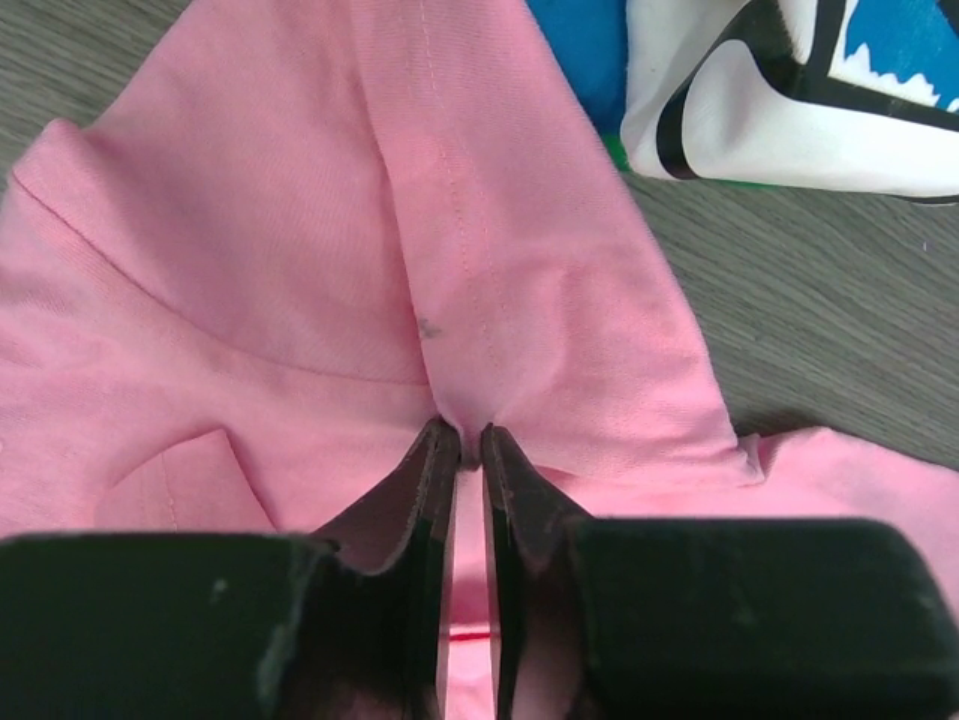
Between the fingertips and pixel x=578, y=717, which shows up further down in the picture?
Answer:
Pixel x=578, y=717
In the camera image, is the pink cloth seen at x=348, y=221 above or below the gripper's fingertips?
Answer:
Above
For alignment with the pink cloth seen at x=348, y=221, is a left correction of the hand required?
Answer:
Yep
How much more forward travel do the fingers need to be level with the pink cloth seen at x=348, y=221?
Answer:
Approximately 41 mm
